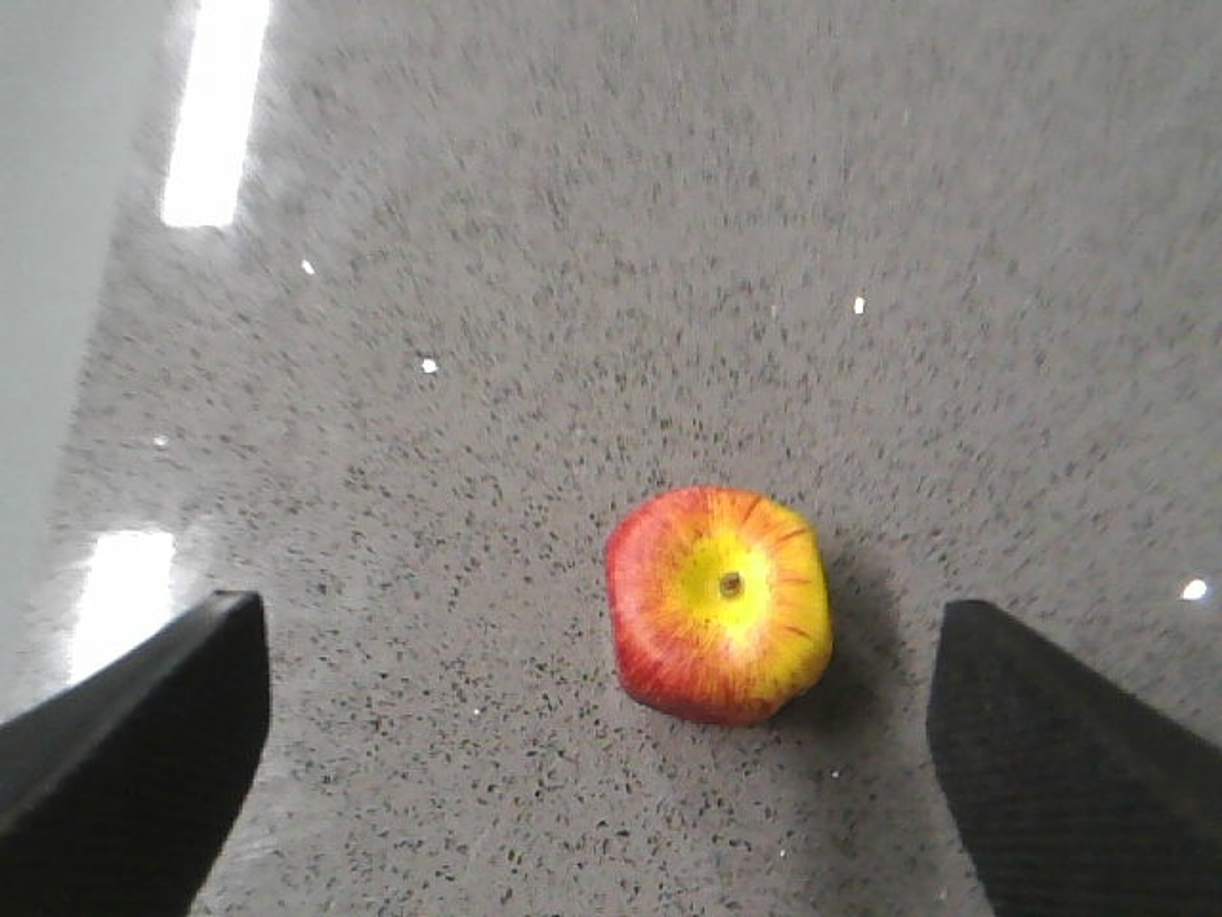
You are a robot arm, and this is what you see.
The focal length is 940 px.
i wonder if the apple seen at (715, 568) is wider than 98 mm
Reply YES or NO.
NO
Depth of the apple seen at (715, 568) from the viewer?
Close to 26.4 cm.
